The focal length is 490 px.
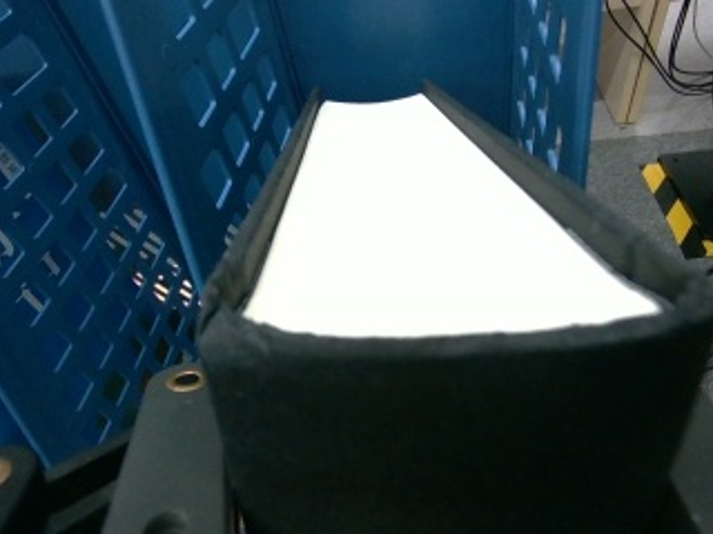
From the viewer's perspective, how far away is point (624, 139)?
1.38 metres

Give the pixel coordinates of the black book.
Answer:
(457, 254)

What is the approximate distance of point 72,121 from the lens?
0.18 meters

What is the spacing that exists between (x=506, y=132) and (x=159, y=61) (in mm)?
132

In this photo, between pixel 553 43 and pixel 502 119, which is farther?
pixel 502 119

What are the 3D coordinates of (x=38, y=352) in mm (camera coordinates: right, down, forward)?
(-108, 29, 162)

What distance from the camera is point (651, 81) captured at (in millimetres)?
1413

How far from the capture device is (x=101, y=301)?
0.19 metres

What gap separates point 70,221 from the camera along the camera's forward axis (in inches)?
7.04

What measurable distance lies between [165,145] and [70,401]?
0.12m

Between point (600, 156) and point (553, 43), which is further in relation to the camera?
point (600, 156)

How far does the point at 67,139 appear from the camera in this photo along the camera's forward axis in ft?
0.59

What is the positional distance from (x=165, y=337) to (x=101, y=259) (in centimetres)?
5.2

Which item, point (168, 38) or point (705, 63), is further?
point (705, 63)

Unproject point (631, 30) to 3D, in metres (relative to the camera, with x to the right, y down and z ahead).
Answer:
(0.696, -0.601, 1.228)

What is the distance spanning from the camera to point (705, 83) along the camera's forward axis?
1.43m

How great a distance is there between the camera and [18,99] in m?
0.16

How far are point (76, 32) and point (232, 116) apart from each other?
8.7 centimetres

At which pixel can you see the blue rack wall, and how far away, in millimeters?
(45,223), 168 millimeters
